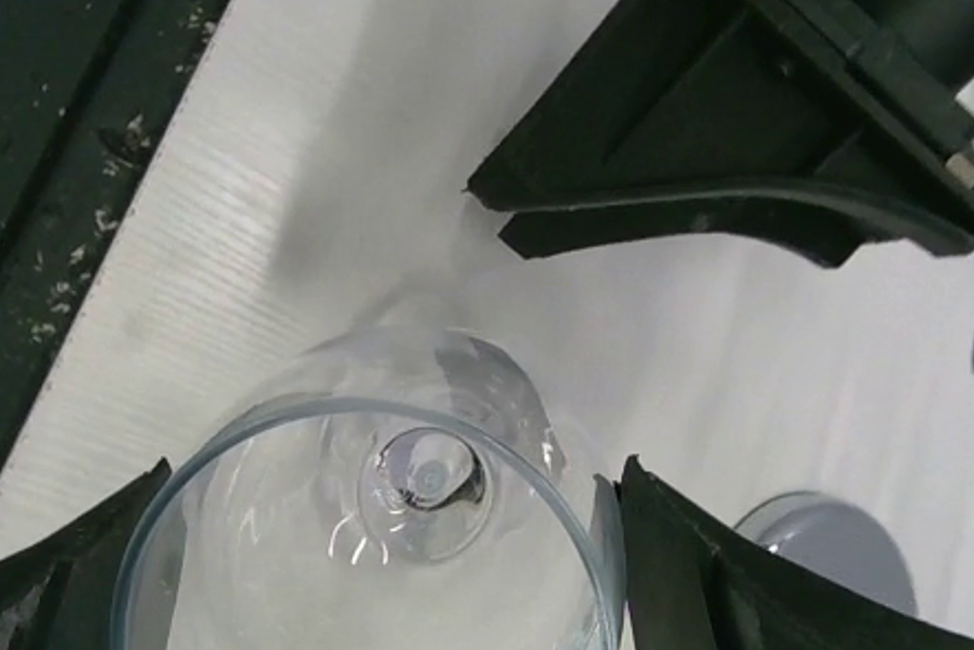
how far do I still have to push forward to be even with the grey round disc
12.9 centimetres
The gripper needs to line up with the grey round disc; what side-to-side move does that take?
18.9 centimetres right
